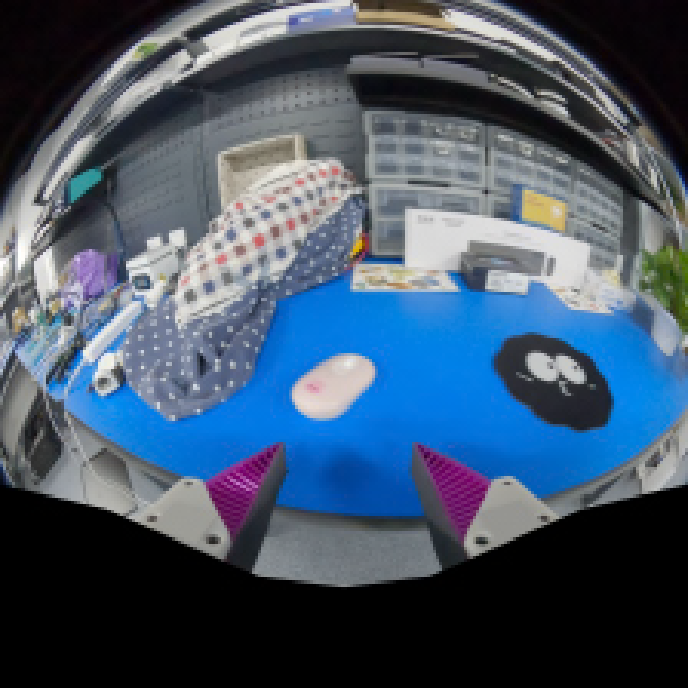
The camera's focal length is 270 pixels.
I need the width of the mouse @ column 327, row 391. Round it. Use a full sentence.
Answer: The width across the mouse @ column 327, row 391 works out to 2 inches.
